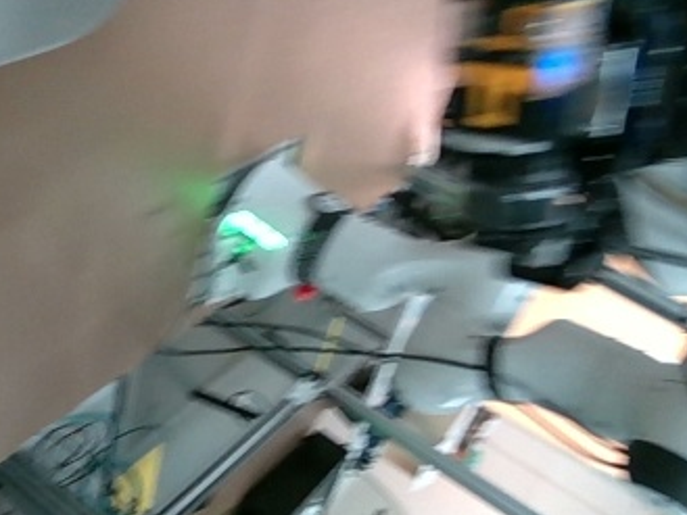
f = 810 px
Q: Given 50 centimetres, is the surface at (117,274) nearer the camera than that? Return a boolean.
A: false
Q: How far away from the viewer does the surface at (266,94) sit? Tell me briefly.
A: 105.7 centimetres from the camera.
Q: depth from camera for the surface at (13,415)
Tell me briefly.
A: It's roughly 89.1 centimetres from the lens.
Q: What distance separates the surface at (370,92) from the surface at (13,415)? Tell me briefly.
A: It's about 78.7 centimetres.
